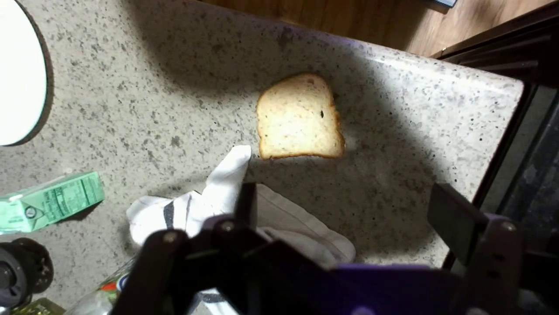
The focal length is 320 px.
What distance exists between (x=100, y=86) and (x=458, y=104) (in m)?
0.425

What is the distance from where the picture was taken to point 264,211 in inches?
15.09

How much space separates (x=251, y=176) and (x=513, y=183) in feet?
0.853

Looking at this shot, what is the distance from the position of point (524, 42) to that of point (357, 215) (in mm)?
250

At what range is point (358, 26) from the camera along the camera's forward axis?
108.1 centimetres

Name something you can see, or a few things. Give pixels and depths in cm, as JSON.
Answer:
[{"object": "table", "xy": [380, 183], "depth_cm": 34.5}]

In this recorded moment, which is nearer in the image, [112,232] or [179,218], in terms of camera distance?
[179,218]

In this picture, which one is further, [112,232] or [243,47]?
[112,232]

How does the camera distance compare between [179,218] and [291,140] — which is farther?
[179,218]

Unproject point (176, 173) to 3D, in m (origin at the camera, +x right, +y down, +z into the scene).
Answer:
(-0.138, 0.020, 0.417)

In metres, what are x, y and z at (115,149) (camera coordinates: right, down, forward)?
(-0.228, -0.011, 0.437)

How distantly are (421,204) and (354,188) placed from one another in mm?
70

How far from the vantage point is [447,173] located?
323mm

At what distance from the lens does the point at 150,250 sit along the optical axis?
100 mm

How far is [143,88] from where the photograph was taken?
1.322ft

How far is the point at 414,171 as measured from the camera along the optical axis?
332mm

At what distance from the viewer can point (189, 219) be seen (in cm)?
38.0

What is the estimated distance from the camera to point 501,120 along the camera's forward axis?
0.987 feet
